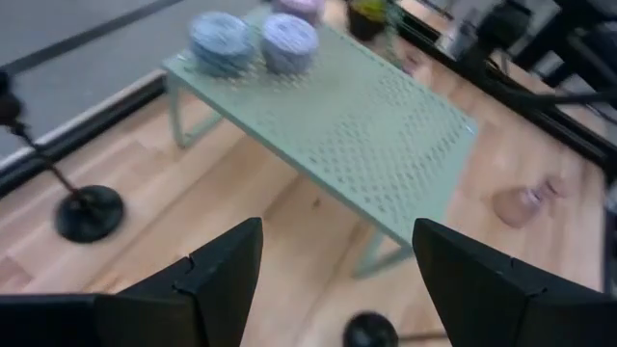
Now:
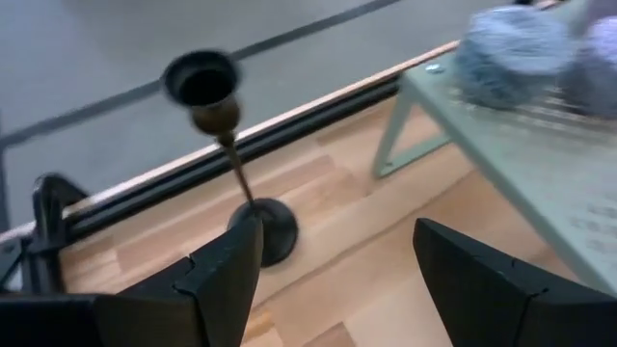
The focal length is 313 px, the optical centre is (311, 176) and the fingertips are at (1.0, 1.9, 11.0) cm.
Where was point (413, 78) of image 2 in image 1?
[169, 66]
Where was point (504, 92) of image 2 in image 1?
[224, 67]
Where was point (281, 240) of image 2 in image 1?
[107, 215]
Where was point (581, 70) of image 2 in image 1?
[264, 49]
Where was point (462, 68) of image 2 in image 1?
[196, 55]
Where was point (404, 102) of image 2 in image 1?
[173, 84]
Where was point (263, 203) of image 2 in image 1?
[86, 190]
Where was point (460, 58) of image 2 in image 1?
[192, 49]
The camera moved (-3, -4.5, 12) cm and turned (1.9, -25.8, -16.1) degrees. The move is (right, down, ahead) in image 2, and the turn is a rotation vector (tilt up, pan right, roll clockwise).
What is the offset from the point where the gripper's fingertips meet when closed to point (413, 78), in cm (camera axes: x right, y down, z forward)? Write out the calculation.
In image 1: (169, 66)
Lens distortion: small
Without the rotation = (169, 66) rotated by (-1.9, 25.8, 16.1) degrees = (349, 72)
Shift in x = 349 − 413 = -64 px
Pixels from centre = 349 − 311 = 38 px
Depth = (focal length × move right − pixels from centre × move ahead) / shift = (313 × (-3) − 38 × 12) / (-64) = (-939 − 456) / (-64) = -1395 / (-64) = 21.8 cm
Right of the camera = (x − centre x) × depth / focal length = (413 − 311) × 21.8 / 313 = 7.1 cm
Down from the camera = (y − centre y) × depth / focal length = (78 − 176) × 21.8 / 313 = -6.8 cm
From the fingertips = (right, down, depth) − fingertips = (7.1, -6.8, 21.8) − (1.0, 1.9, 11.0) = (6.1, -8.7, 10.8) cm
If I closed now, would that point be between the fingertips? no
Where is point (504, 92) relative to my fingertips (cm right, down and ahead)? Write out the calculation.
In image 1: (224, 67)
Lens distortion: small
Without the rotation = (224, 67) rotated by (-1.9, 25.8, 16.1) degrees = (398, 79)
Shift in x = 398 − 504 = -106 px
Pixels from centre = 398 − 311 = 87 px
Depth = (focal length × move right − pixels from centre × move ahead) / shift = (313 × (-3) − 87 × 12) / (-106) = (-939 − 1044) / (-106) = -1983 / (-106) = 18.7 cm
Right of the camera ≈ 11.7 cm
Down from the camera ≈ -5.1 cm
From the fingertips = (right, down, depth) − fingertips = (11.7, -5.1, 18.7) − (1.0, 1.9, 11.0) = (10.7, -7.0, 7.7) cm
If I closed now, would that point be between the fingertips? no
